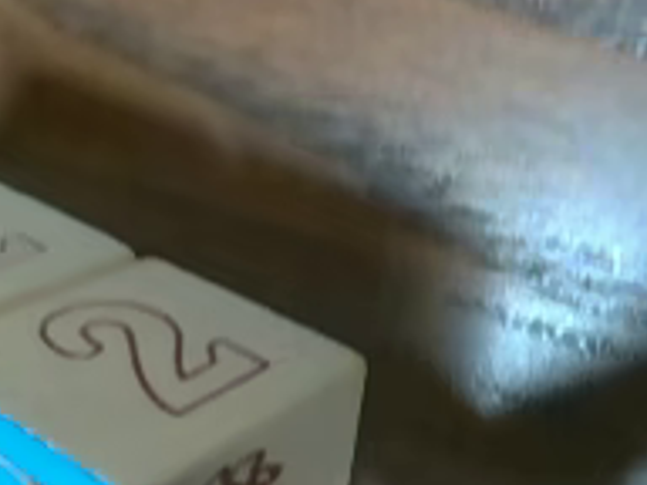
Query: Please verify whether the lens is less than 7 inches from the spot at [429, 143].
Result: yes
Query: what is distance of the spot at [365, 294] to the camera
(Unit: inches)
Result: 3.9
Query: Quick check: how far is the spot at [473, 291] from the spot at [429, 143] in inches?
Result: 0.5
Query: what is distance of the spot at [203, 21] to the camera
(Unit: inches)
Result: 4.0
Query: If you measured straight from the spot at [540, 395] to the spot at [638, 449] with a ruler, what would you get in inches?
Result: 0.3
